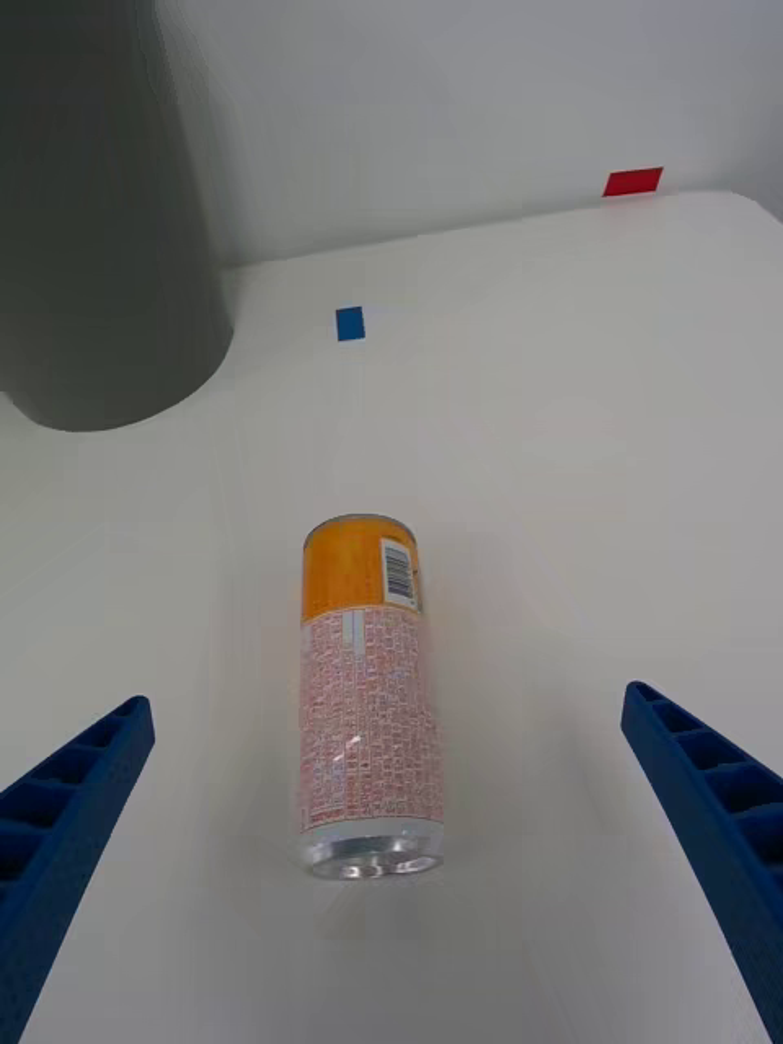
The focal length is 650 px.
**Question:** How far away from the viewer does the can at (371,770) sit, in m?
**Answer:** 0.21 m.

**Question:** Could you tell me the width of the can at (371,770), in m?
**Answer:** Maybe 0.05 m.

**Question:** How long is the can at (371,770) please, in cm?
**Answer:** About 14 cm, I think.

